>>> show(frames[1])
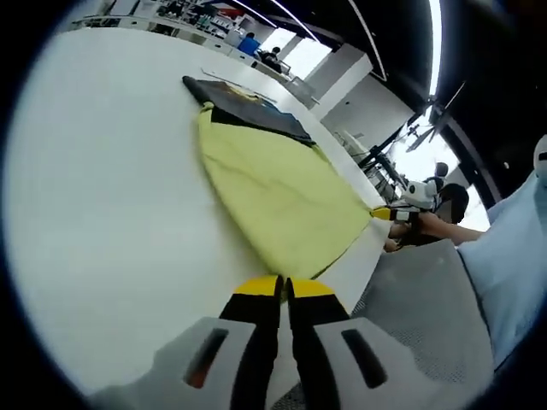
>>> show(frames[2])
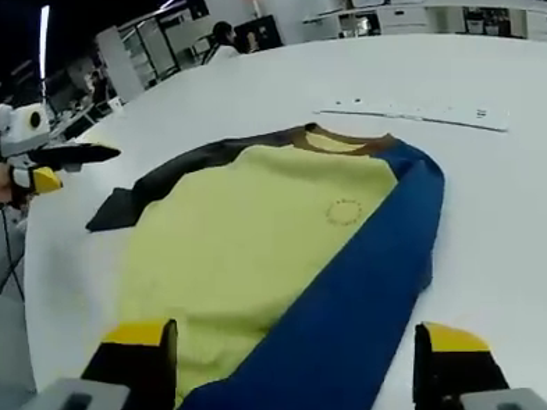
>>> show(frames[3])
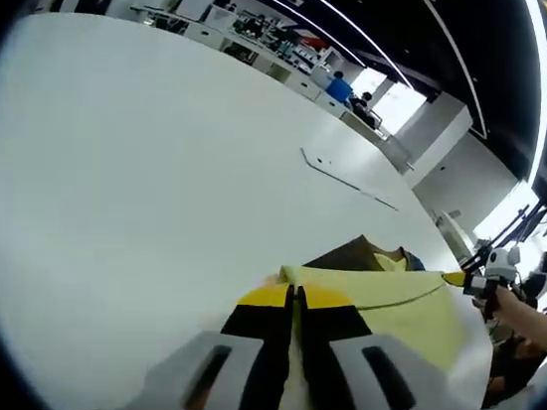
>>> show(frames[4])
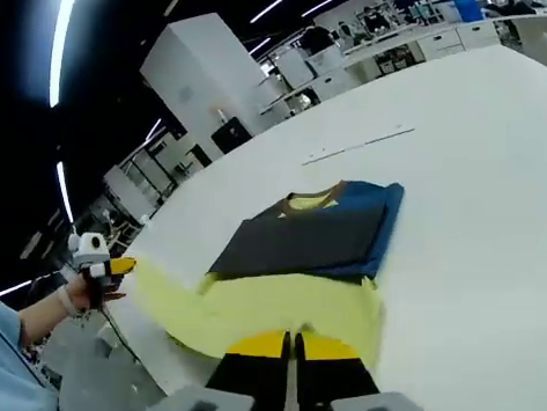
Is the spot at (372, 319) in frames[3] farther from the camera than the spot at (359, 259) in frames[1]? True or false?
False
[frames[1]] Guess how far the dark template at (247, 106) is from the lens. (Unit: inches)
About 12.4 inches
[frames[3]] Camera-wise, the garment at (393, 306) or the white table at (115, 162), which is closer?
The white table
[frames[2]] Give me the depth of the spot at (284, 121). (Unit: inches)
About 18.8 inches
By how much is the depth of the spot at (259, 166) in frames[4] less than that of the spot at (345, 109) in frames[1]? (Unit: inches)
141.2 inches
